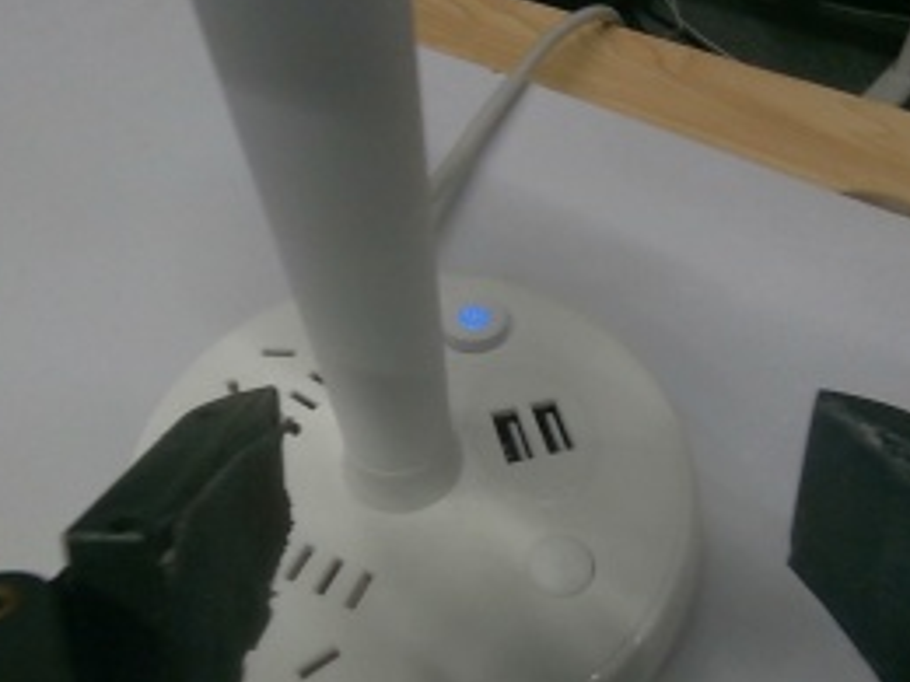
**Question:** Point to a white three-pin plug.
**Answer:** not in this picture

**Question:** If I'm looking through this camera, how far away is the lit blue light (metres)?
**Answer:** 0.175

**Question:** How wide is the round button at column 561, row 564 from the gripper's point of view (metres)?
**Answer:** 0.011

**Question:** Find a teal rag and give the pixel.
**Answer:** not in frame

